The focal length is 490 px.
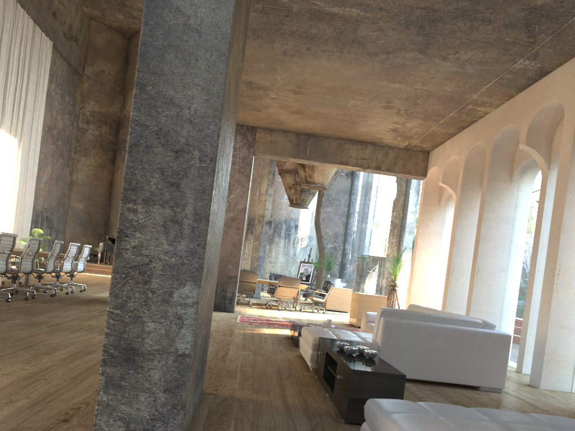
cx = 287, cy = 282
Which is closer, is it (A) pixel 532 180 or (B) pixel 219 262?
(B) pixel 219 262

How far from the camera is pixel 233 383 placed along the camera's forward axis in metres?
4.02

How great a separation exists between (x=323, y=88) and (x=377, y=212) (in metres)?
33.5

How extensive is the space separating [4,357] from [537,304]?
6260 millimetres

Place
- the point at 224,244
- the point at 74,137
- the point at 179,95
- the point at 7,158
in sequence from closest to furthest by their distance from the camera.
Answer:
the point at 179,95 → the point at 224,244 → the point at 7,158 → the point at 74,137

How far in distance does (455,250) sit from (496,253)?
3.29 feet

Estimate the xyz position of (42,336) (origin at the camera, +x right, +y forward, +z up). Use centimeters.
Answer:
(-247, 496, -55)

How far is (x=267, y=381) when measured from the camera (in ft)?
13.9

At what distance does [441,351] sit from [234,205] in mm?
6194

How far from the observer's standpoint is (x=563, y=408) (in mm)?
4654

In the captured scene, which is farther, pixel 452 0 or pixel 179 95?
pixel 452 0

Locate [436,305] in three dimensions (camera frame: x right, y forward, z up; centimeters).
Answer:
(814, 2694, -128)

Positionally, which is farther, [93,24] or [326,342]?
[93,24]

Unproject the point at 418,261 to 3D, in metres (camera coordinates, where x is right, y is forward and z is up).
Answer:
(2.78, 10.48, 0.43)

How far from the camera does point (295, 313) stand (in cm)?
1199

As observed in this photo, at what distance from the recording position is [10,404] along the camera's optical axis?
282cm

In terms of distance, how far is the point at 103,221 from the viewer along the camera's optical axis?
2448 centimetres

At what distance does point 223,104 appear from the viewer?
8.13 feet

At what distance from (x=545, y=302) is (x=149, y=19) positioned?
514cm

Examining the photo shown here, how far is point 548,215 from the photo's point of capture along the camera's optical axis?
6639 mm

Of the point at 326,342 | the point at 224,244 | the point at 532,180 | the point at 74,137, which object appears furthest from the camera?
the point at 532,180

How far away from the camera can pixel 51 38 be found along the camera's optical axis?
19.3 meters

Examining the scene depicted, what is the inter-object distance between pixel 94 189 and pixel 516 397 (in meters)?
22.8
